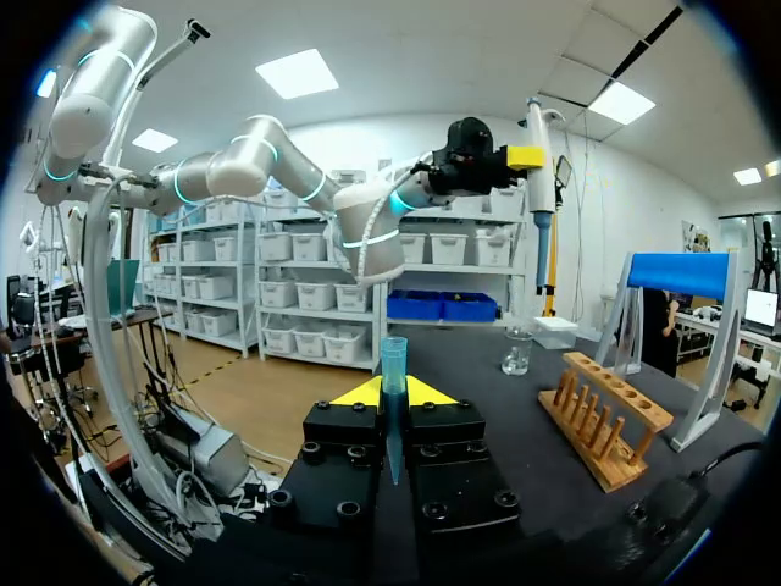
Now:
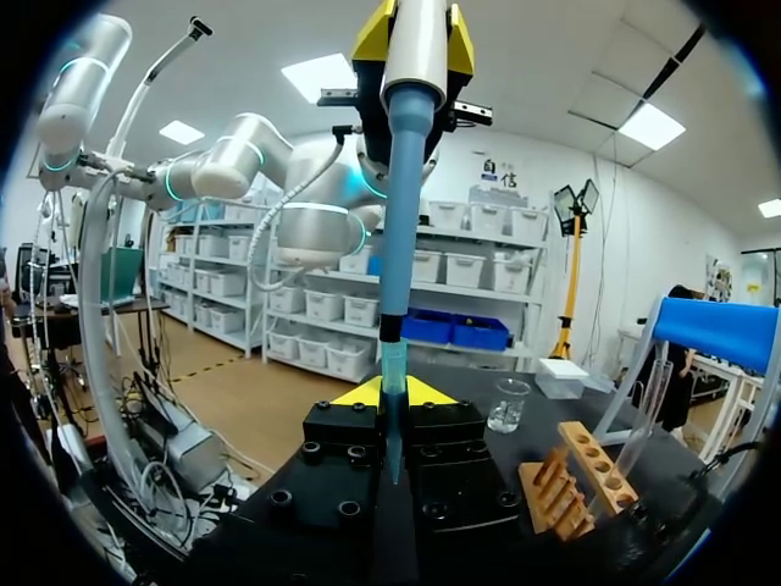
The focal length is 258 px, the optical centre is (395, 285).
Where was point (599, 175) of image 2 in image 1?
[571, 150]
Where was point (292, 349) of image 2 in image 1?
[289, 343]
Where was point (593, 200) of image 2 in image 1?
[567, 175]
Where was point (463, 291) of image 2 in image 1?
[449, 268]
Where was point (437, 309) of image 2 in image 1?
[426, 288]
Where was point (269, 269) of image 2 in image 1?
[257, 266]
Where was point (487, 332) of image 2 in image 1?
[476, 305]
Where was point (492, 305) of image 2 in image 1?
[478, 280]
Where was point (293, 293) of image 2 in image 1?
[284, 287]
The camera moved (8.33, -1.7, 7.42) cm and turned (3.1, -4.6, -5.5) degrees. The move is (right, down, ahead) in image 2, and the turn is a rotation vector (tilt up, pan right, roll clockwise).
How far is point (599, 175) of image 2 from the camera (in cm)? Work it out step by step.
Match in image 1: (571, 150)
Lens distortion: too large to triangulate
Depth by eye ≈ 196.3 cm
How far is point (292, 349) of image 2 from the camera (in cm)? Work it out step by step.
Match in image 1: (289, 343)
Lens distortion: too large to triangulate
Depth by eye ≈ 209.4 cm
